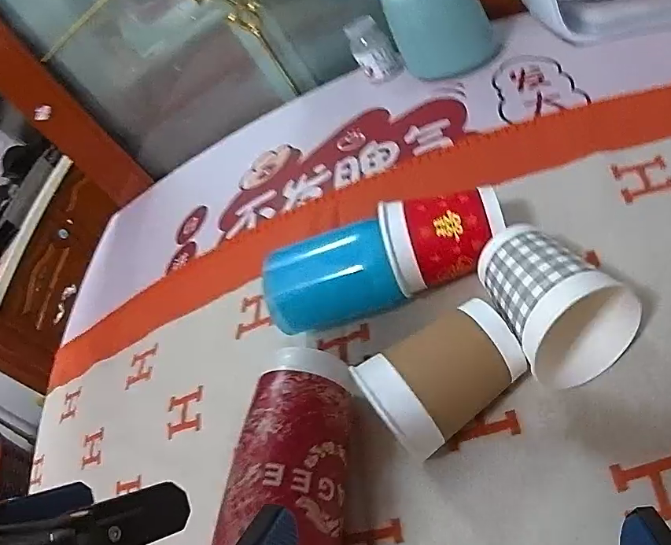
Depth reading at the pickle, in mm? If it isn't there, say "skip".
skip

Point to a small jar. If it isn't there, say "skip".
(x=371, y=50)

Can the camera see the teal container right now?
yes

